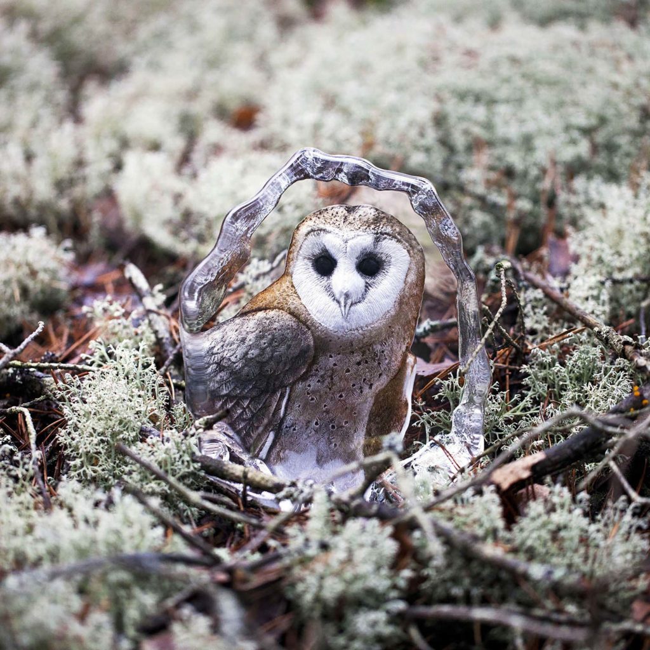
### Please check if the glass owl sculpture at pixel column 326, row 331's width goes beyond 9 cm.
Yep

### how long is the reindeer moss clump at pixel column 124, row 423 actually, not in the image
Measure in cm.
8.0

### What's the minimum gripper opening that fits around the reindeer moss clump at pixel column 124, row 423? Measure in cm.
5.3

